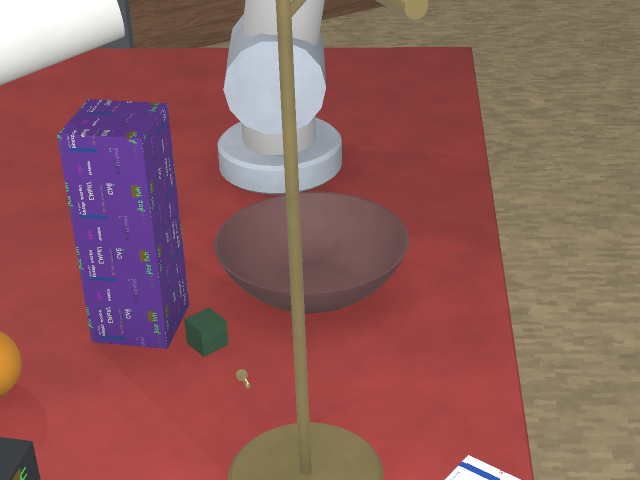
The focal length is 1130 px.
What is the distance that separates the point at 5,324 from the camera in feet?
3.370

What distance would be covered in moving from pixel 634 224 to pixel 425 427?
1651 mm

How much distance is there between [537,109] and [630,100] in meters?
0.253

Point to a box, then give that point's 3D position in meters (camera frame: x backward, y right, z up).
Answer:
[126,221], at (-0.924, -0.159, 0.015)

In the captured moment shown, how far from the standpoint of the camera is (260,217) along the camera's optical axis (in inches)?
43.29

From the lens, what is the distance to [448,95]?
1.426 m

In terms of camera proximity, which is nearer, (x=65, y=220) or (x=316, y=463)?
(x=316, y=463)

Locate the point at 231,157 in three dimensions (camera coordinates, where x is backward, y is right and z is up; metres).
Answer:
(-1.223, -0.096, 0.090)

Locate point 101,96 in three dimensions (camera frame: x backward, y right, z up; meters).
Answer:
(-1.455, -0.282, 0.185)

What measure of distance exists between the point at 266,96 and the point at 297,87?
0.034 m

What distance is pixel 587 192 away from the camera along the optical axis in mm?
2546

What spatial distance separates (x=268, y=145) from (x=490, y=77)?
199.3 cm

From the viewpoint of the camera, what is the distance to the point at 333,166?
1.236m

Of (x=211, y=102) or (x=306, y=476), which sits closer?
(x=306, y=476)

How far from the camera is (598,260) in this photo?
2304 mm

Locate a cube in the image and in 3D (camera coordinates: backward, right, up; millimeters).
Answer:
(206, 331), at (-967, -97, -79)

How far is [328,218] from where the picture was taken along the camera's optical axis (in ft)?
3.649

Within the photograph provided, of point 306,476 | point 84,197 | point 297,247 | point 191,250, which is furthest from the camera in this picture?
point 191,250

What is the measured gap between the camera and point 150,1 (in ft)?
10.554
